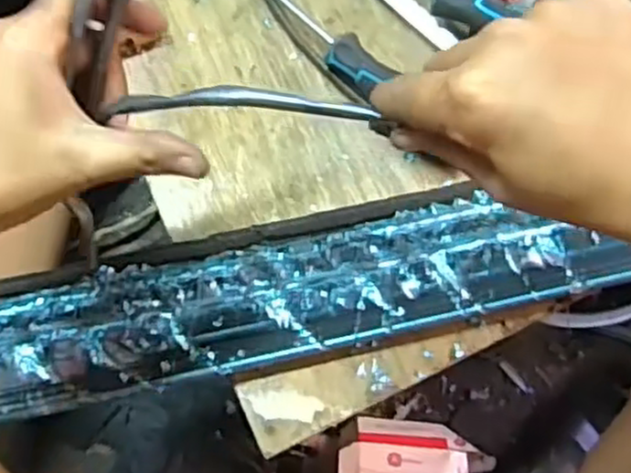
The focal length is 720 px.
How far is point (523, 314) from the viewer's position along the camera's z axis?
1.554 feet

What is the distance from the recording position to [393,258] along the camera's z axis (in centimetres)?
45.4

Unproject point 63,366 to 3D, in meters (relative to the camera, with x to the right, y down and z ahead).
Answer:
(-0.152, 0.078, 0.451)

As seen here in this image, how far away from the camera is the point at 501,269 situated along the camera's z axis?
45.4 cm

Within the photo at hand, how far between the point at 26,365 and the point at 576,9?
37.1 cm

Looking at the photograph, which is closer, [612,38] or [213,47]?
[612,38]

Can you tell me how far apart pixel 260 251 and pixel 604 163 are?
260mm

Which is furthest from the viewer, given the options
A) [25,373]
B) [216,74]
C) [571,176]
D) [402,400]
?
[402,400]

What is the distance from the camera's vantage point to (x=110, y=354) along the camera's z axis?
45.1 centimetres

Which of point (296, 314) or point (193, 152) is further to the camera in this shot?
point (296, 314)

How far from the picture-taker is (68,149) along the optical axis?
0.965 feet

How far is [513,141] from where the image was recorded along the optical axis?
0.233 m

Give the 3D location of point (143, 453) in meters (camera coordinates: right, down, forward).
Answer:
(-0.176, 0.221, 0.770)

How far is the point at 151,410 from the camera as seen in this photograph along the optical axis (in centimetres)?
77.7

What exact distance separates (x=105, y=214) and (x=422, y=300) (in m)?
0.489

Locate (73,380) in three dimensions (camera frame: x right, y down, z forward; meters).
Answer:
(-0.146, 0.086, 0.452)

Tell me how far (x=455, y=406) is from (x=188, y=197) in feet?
1.403

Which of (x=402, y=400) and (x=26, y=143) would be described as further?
(x=402, y=400)

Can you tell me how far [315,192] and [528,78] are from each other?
0.281 m

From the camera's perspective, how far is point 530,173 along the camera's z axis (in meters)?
0.237

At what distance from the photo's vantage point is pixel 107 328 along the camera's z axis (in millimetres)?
451

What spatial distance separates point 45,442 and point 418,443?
1.292 ft

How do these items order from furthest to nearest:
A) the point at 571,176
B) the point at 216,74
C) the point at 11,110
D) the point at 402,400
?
the point at 402,400
the point at 216,74
the point at 11,110
the point at 571,176
